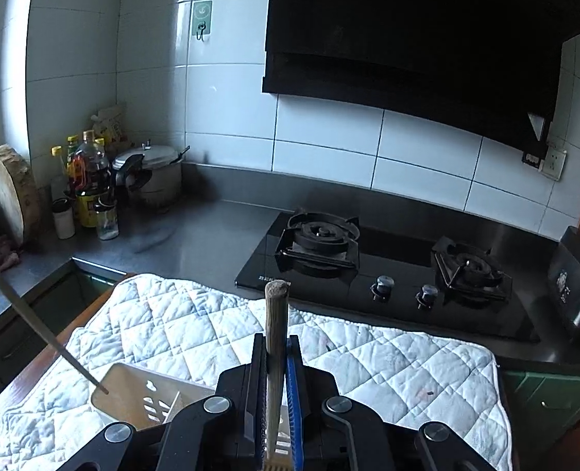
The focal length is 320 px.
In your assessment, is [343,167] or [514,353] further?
[343,167]

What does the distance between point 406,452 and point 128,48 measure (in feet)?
4.33

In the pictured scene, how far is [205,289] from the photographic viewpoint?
589 mm

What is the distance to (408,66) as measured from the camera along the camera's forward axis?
731mm

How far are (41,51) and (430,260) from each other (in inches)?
52.08

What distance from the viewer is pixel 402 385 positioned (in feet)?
1.38

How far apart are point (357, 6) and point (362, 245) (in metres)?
0.68

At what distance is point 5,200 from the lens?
0.58 metres

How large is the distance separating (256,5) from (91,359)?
3.383ft

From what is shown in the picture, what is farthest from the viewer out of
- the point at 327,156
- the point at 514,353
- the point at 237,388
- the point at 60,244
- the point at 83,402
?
the point at 327,156

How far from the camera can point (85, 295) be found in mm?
720

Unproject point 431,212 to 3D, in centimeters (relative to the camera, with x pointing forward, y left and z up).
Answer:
(94.4, -45.2, 8.2)

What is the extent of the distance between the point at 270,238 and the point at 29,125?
0.82m

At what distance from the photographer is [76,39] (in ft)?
2.40

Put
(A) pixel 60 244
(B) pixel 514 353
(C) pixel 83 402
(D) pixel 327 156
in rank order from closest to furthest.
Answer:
(C) pixel 83 402, (B) pixel 514 353, (A) pixel 60 244, (D) pixel 327 156

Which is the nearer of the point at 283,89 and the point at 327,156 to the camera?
the point at 283,89

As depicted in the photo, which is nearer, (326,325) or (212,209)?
(326,325)

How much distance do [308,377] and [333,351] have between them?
1.352ft

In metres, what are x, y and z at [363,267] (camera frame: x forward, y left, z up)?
(0.768, -0.183, -0.077)

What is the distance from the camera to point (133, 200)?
36.75 inches

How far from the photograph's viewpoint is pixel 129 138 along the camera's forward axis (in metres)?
1.08

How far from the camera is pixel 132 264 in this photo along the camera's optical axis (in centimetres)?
68.2

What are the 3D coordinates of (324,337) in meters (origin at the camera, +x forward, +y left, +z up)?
(0.503, -0.058, -0.168)
